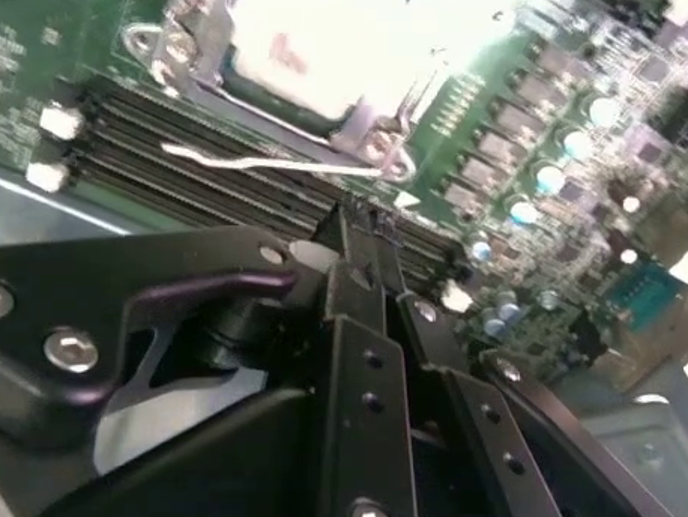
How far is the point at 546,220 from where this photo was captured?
0.221 meters

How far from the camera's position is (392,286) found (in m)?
0.133

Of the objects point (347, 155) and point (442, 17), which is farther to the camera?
point (347, 155)

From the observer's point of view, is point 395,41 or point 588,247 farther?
point 588,247

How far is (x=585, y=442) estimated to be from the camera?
107mm

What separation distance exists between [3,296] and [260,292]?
4.4cm

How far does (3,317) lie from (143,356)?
0.027 metres

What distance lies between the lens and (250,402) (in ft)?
0.269

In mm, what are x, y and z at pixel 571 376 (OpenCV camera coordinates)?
(95, 49, 252)

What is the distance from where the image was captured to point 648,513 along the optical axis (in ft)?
0.305

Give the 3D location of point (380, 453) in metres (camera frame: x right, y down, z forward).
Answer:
(0.005, 0.024, 0.073)

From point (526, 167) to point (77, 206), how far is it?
0.518 ft

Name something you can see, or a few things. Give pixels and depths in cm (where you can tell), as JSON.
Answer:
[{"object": "cpu", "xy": [323, 24], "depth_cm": 17.5}, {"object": "thin silver wire lever", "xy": [271, 163]}]

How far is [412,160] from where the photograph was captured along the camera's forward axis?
0.207 meters

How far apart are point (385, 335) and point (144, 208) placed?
0.139 m

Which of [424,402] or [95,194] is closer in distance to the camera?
[424,402]

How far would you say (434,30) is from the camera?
0.590 feet

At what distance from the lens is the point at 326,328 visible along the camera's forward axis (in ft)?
0.325
